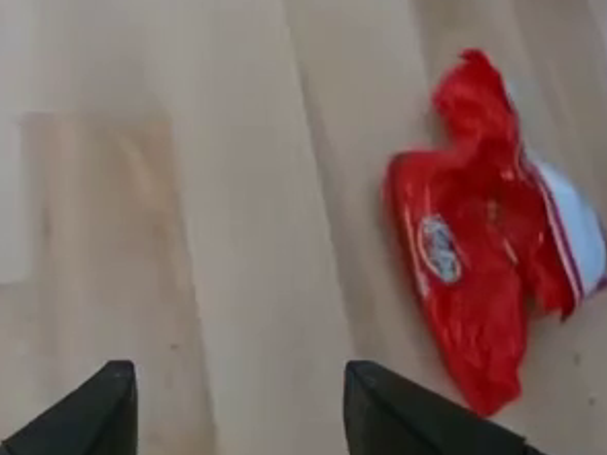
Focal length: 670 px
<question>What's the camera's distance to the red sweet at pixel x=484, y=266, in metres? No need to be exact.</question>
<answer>approximately 0.20 m</answer>
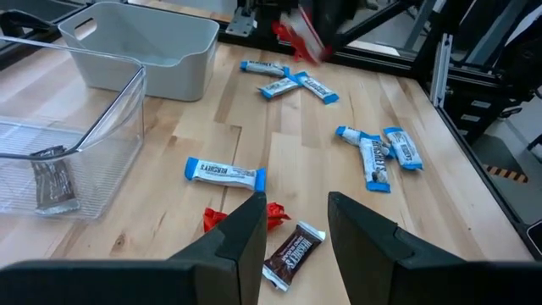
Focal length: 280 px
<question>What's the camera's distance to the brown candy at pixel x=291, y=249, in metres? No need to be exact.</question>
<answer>approximately 0.26 m</answer>
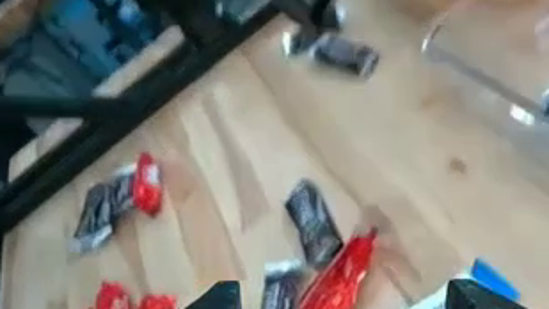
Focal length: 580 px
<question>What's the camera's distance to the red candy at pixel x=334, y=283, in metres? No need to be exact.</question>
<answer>approximately 0.37 m</answer>
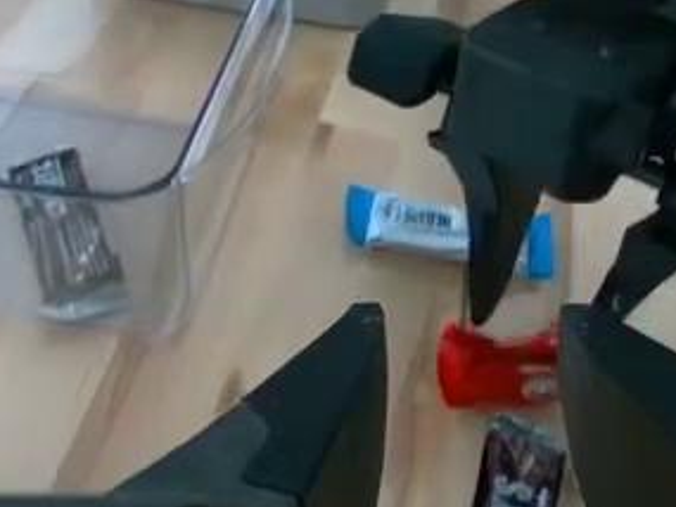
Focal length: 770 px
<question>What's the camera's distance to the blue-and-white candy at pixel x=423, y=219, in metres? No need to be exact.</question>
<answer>approximately 0.34 m</answer>
